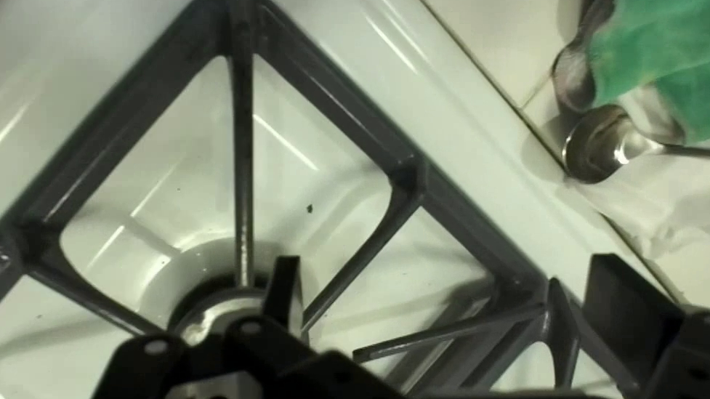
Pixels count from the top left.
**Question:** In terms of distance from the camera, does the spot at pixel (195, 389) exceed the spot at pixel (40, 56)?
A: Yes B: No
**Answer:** B

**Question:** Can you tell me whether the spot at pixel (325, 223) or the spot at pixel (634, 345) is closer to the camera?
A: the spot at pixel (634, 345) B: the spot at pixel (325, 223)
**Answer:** A

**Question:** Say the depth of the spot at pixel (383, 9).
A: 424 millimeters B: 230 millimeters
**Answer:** B

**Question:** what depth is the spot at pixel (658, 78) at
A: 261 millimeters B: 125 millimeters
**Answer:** A

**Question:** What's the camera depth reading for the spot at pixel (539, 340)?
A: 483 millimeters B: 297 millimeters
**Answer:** B

